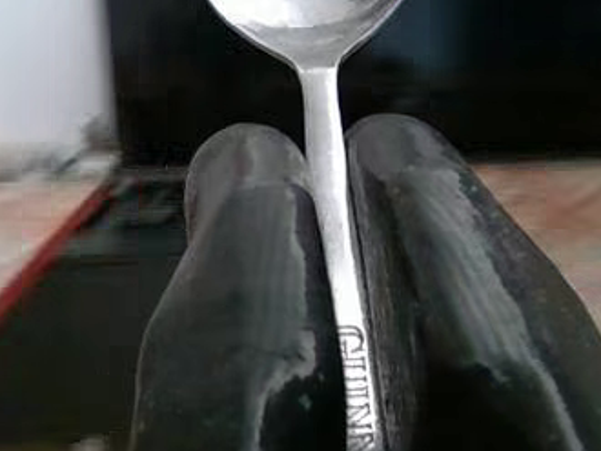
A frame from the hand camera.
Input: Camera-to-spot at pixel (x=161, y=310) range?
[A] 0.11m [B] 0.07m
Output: B
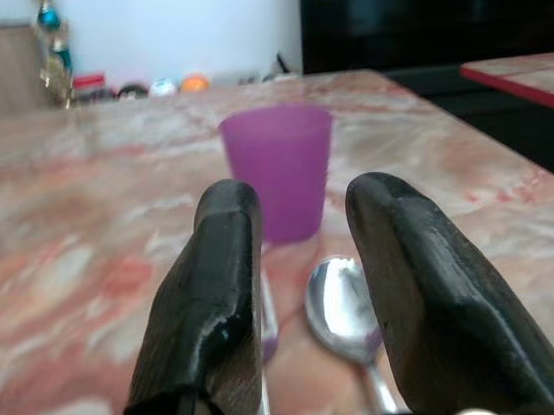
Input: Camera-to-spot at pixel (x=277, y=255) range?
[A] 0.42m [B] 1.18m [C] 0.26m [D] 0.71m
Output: C
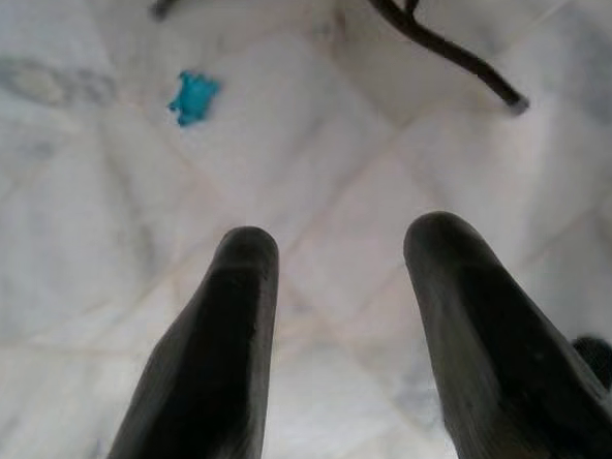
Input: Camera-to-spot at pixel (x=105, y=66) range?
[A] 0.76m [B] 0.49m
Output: A
